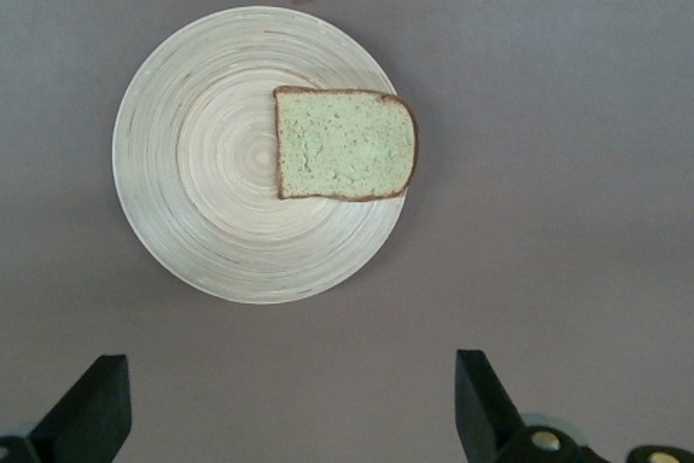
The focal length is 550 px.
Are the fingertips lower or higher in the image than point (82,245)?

The fingertips are lower in the image.

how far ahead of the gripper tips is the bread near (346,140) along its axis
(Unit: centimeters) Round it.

39 centimeters or so.

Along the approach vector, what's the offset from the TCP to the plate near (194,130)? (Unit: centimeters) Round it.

The plate near (194,130) is 42 centimeters ahead.

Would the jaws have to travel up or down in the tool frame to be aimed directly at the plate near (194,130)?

Go up.

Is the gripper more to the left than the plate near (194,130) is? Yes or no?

no

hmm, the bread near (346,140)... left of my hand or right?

Should be right.

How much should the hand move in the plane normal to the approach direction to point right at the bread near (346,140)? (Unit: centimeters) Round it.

Move the gripper 3 centimeters right and 4 centimeters up.

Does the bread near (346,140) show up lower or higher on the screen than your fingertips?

The bread near (346,140) is higher in the photo.

